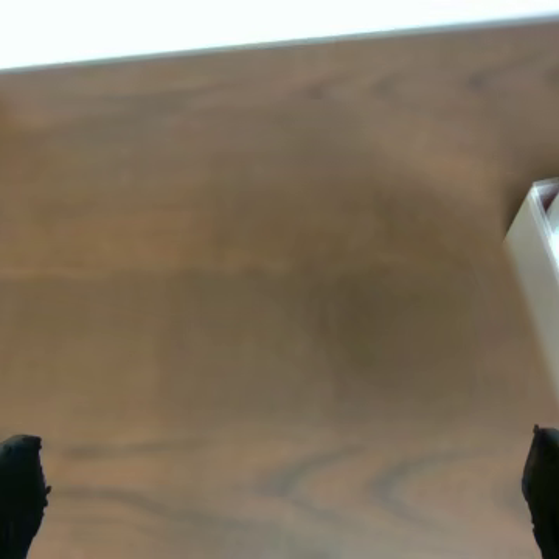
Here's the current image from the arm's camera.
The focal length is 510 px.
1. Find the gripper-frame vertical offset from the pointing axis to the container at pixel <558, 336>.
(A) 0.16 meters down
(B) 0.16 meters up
(A)
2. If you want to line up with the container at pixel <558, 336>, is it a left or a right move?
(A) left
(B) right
(B)
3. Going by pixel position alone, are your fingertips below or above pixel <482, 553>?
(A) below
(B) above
(B)
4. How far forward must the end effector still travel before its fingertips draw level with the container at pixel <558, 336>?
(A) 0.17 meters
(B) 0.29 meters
(B)
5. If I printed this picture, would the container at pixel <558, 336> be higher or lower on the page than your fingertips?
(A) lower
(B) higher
(B)
